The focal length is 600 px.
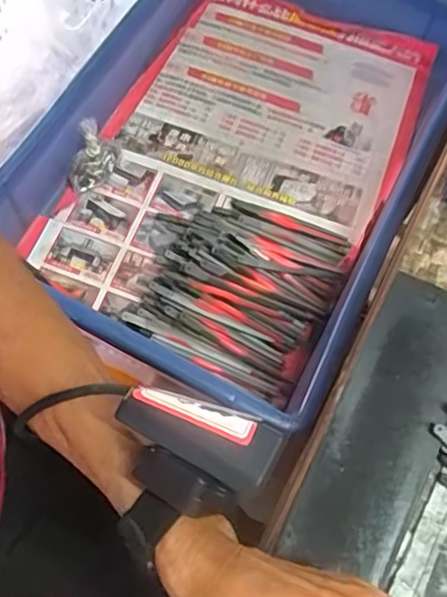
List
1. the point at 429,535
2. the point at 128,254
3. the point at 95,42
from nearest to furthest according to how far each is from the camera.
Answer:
the point at 429,535
the point at 128,254
the point at 95,42

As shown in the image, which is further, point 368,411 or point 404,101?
point 404,101

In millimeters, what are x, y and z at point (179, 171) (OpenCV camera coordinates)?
(-39, -112, 533)

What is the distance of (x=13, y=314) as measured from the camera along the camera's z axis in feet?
1.001

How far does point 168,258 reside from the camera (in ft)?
1.603

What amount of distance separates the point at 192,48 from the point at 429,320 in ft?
1.215

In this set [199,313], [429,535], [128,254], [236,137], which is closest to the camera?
[429,535]

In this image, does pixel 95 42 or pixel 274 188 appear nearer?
pixel 274 188

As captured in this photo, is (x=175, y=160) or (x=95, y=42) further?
(x=95, y=42)

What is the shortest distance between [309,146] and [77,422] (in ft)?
1.205

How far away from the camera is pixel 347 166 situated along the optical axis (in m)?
0.551

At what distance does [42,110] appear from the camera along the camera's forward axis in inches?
27.90

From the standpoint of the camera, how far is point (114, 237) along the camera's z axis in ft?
1.653

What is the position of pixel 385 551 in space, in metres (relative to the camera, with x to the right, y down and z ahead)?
(0.084, 0.131, 0.314)

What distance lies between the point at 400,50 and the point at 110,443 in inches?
19.33

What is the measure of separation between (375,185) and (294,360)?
18.6 centimetres

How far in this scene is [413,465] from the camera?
33.3 cm

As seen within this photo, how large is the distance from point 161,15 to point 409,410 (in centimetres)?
43.3

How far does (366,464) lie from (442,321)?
102 mm

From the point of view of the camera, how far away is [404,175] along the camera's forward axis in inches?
20.13

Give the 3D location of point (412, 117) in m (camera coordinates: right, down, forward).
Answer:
(0.191, -0.184, 0.624)

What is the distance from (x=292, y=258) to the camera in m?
0.493

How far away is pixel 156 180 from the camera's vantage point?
20.80 inches
